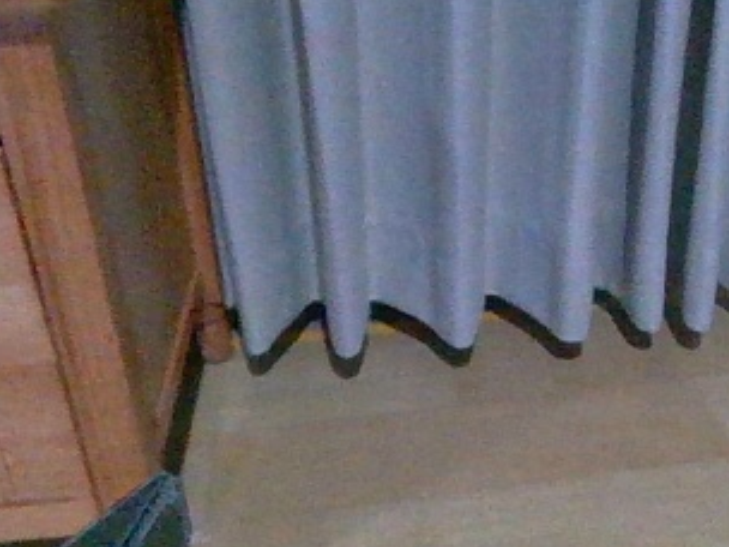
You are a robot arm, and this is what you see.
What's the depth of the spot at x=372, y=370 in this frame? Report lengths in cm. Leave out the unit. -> 109.6
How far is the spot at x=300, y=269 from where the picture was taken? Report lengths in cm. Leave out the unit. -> 104.7
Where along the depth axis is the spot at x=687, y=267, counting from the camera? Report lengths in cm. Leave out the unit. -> 100.9
